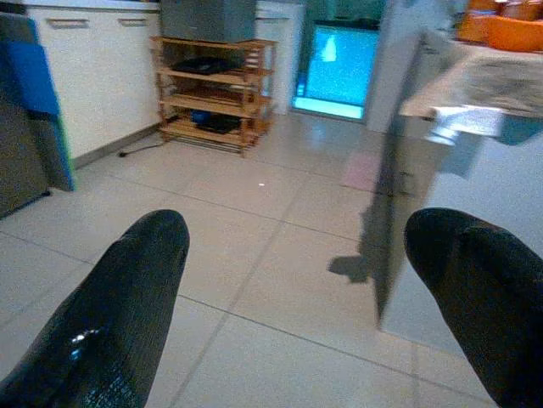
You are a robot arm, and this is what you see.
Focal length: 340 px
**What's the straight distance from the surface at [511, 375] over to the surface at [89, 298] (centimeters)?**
8.0 centimeters

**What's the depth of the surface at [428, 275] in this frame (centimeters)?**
9.3 centimeters

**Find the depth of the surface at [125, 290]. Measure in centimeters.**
6.3 centimeters

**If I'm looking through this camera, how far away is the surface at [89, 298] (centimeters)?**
6.1 centimeters

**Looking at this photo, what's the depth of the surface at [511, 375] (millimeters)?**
66 millimeters

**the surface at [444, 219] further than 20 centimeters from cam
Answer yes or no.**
no

